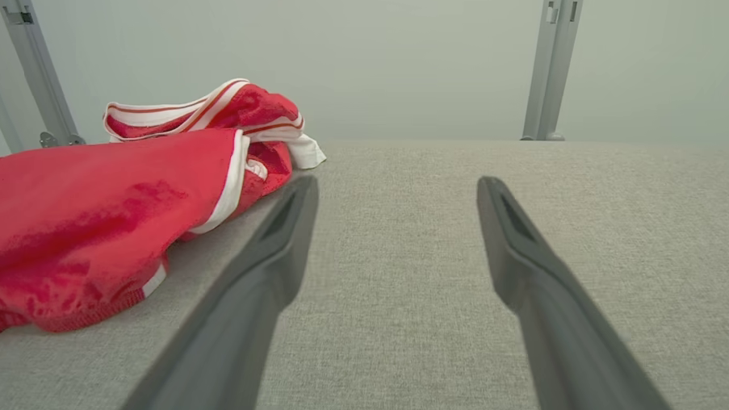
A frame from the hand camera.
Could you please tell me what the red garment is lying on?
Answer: The red garment is lying on a flat grey surface.
How far into the scene is the garment at <72, 229>, counting from the camera? Tell me briefly.
Answer: Approximately 24.7 centimetres.
Let me know the depth of point <334, 394>. Answer in a sentence.
Answer: The depth is 21.3 centimetres.
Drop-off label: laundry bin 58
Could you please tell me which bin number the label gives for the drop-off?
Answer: Laundry bin 58
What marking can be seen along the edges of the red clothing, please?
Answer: White bands or trim
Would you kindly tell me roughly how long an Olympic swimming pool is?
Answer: An Olympic swimming pool is 50 metres long.
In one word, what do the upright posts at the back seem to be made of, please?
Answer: Metal
